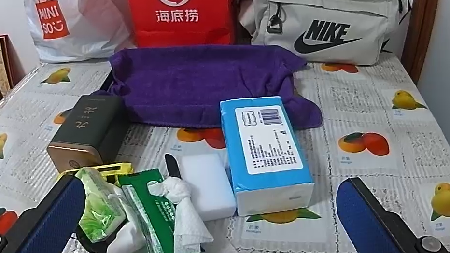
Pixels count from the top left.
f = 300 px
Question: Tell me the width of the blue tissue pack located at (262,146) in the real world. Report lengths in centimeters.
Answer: 8.7 cm.

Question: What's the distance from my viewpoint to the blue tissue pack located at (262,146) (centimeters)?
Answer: 34.4 cm.

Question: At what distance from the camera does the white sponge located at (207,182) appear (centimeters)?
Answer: 33.3 cm.

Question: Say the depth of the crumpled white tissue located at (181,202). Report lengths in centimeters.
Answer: 30.2 cm.

